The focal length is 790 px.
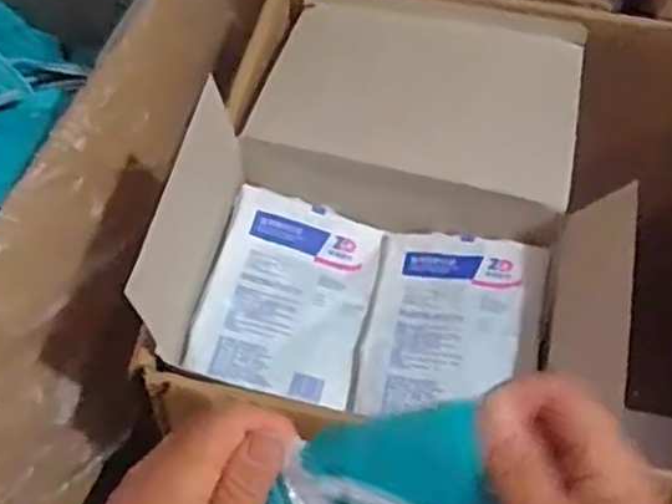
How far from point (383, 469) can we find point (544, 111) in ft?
1.48

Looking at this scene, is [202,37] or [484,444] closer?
[484,444]

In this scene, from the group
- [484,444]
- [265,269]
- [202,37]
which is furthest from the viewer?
[202,37]

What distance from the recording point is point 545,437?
0.28 m

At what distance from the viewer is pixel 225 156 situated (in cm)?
59.9

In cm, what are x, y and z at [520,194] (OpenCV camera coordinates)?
(14.6, -4.5, 61.6)

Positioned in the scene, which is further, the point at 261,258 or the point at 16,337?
the point at 261,258

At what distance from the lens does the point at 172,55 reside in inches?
27.61

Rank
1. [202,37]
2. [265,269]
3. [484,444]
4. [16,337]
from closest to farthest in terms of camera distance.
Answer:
[484,444], [16,337], [265,269], [202,37]

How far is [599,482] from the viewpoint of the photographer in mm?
264

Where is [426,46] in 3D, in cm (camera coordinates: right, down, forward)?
(8.2, -18.7, 71.6)

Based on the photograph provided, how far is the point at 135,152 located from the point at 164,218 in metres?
0.19

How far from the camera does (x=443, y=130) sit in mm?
664

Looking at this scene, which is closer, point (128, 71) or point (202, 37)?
point (128, 71)

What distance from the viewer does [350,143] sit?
65.2cm

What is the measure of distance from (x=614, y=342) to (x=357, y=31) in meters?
0.38

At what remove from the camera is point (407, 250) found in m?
0.64

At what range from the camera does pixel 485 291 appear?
60.0cm

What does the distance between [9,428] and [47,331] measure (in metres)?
0.07

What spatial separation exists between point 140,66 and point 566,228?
374 mm

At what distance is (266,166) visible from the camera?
2.128 feet

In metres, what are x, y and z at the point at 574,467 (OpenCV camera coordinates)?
(0.084, 0.075, 0.271)

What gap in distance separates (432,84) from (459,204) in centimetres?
12.5
